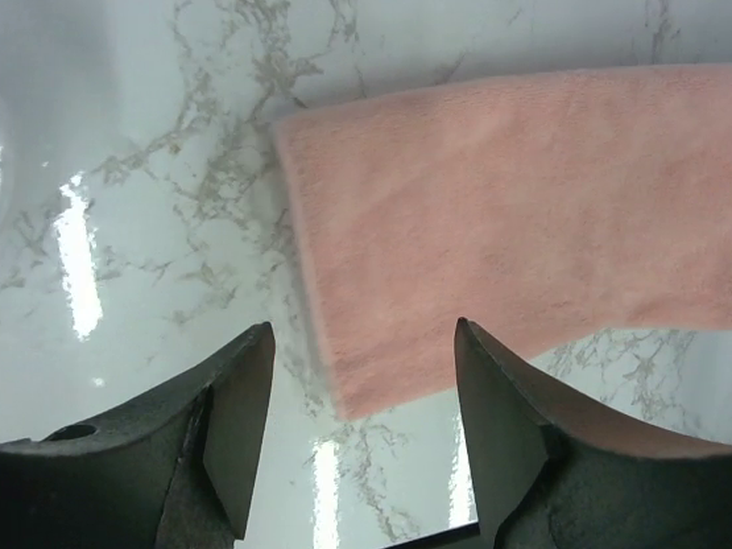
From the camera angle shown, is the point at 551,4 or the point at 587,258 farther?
the point at 587,258

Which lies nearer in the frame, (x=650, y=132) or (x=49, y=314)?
(x=49, y=314)

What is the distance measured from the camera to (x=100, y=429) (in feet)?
0.245

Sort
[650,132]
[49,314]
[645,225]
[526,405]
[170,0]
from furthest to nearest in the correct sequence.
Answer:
[645,225], [650,132], [49,314], [170,0], [526,405]

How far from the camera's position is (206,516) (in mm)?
89

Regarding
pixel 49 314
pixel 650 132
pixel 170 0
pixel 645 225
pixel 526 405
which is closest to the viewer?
pixel 526 405

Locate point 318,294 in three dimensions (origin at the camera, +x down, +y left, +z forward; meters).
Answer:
(0.011, 0.026, 0.287)

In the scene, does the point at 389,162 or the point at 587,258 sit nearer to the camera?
the point at 389,162

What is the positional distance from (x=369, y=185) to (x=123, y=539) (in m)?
0.226

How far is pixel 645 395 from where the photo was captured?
1.448 ft

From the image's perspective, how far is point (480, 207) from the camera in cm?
29.5

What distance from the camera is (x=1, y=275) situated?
0.246 meters

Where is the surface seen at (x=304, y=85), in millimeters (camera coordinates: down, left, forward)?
(-97, 32, 265)

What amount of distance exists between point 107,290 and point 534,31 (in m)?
0.278

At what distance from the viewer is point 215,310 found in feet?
0.943

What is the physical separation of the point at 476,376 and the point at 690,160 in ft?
0.859

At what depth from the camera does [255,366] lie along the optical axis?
12.5 cm

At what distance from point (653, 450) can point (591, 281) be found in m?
0.299

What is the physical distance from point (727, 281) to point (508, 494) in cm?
33.5

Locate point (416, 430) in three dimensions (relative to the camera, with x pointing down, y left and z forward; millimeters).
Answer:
(110, -35, 365)

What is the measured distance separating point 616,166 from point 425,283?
13.1 centimetres

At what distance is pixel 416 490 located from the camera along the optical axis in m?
0.384

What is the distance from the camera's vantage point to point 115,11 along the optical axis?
0.227m
